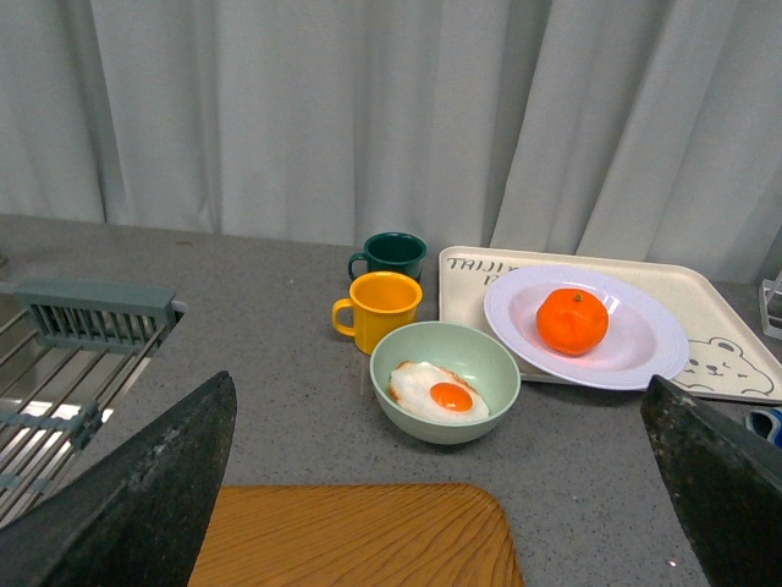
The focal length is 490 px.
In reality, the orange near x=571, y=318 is 7.4 centimeters wide.
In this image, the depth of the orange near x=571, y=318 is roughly 51.9 centimeters.
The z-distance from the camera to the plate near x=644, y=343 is 56.6 centimeters.
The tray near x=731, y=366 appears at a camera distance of 55.9 centimeters.
